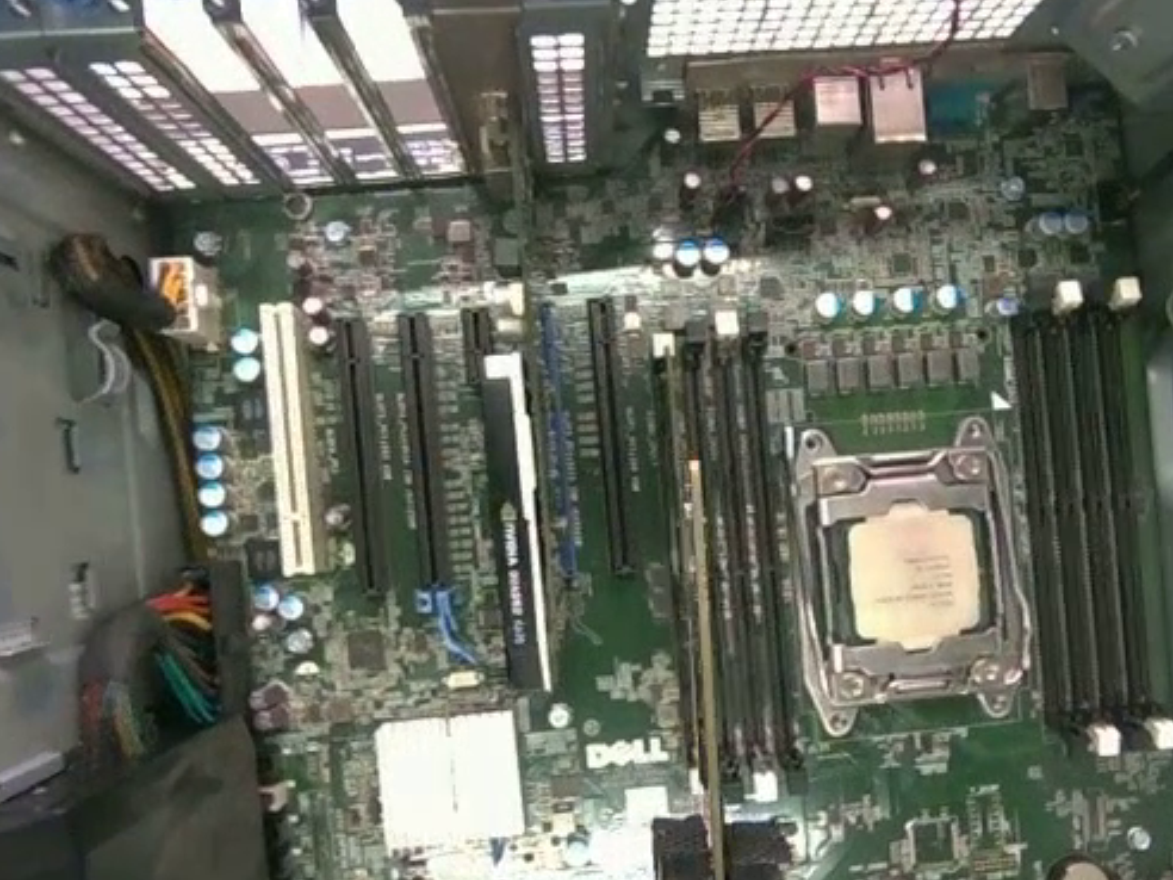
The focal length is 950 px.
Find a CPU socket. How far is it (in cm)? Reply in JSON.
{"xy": [911, 602], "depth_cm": 31.4}
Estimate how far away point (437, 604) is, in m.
0.296
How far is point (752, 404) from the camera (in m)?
0.315
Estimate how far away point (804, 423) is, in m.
0.320
